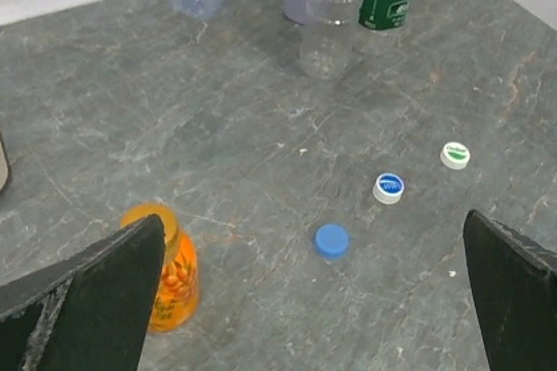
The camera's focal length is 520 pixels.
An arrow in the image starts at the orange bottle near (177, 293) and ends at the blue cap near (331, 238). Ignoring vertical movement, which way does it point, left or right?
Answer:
right
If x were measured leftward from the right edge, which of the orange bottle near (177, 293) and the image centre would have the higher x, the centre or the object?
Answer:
the object
